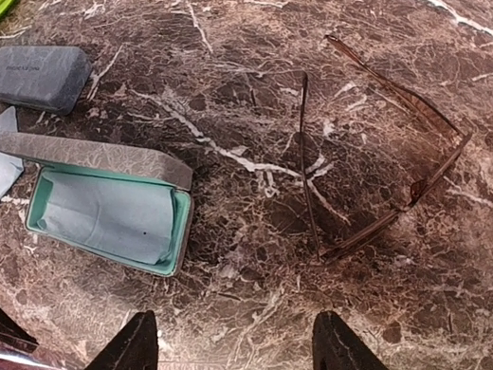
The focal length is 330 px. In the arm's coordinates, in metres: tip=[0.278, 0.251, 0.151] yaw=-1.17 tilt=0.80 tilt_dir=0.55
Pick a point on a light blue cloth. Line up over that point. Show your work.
Light blue cloth: pixel (117, 217)
Where the gripper would land: (264, 297)
Gap right in the picture ≈ -0.120 m
Gap up in the picture ≈ 0.061 m
Picture right, in the arm's axes = (cos(yaw), sin(yaw)) = (cos(-1.17), sin(-1.17)) = (0.390, -0.921)
Picture up, in the arm's axes = (-sin(yaw), cos(yaw)) = (0.921, 0.390)
Move = gap right · picture right + gap up · picture up = -0.120 · (0.390, -0.921) + 0.061 · (0.921, 0.390) = (0.009, 0.134) m
Goal = tip + move = (0.278, 0.251) + (0.009, 0.134) = (0.287, 0.385) m
Length of the move = √(0.009² + 0.134²) = 0.134 m
Lined up before the move (within 0.02 m)? 0.134 ≥ 0.02, so no
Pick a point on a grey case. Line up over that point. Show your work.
Grey case: pixel (44, 78)
Where the gripper would land: (264, 297)
Gap right in the picture ≈ -0.214 m
Gap up in the picture ≈ 0.197 m
Picture right, in the arm's axes = (cos(yaw), sin(yaw)) = (cos(-1.17), sin(-1.17)) = (0.390, -0.921)
Picture up, in the arm's axes = (-sin(yaw), cos(yaw)) = (0.921, 0.390)
Move = gap right · picture right + gap up · picture up = -0.214 · (0.390, -0.921) + 0.197 · (0.921, 0.390) = (0.098, 0.274) m
Goal = tip + move = (0.278, 0.251) + (0.098, 0.274) = (0.376, 0.525) m
Length of the move = √(0.098² + 0.274²) = 0.291 m
Lined up before the move (within 0.02 m)? 0.291 ≥ 0.02, so no
